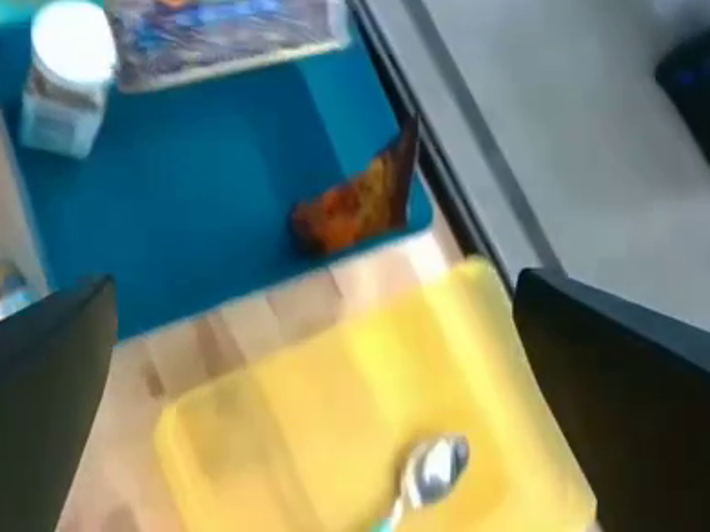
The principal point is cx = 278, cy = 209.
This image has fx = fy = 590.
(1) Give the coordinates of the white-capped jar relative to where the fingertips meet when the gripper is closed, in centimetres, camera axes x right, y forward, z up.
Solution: (-11.0, 18.2, 9.6)
